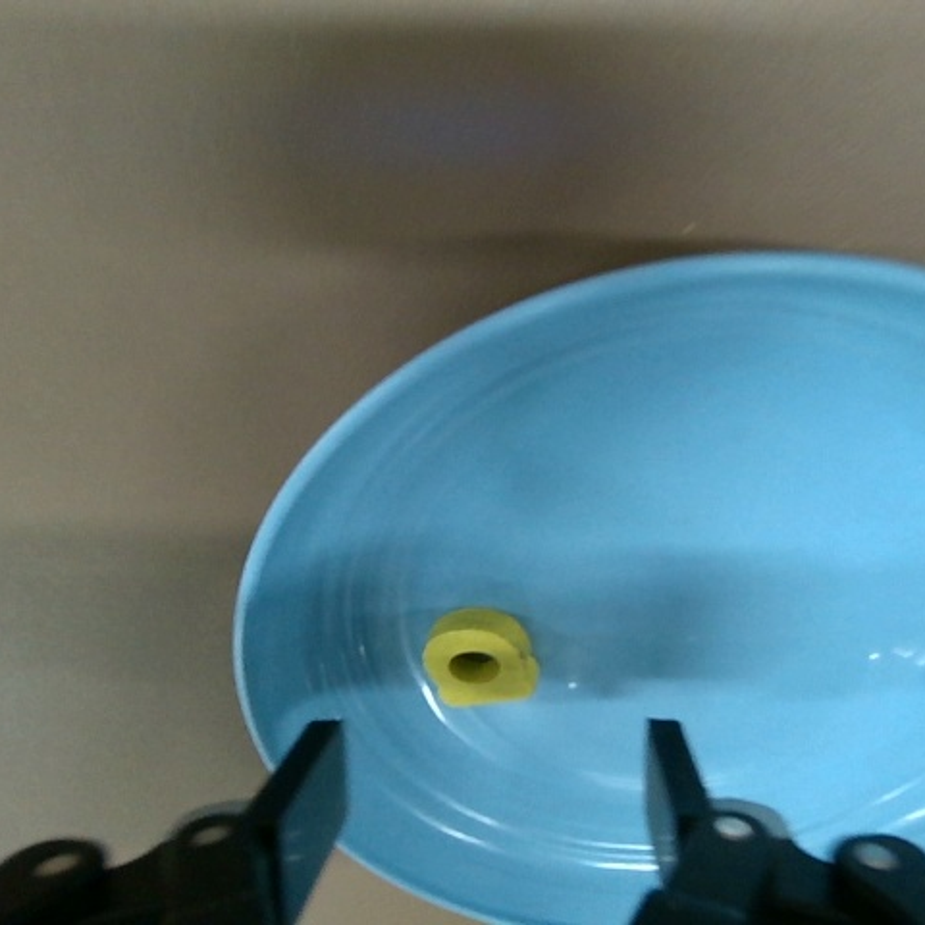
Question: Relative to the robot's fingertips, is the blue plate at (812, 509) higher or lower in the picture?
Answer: higher

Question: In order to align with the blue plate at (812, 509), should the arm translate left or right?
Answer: right

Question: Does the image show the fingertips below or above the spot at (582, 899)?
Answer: above

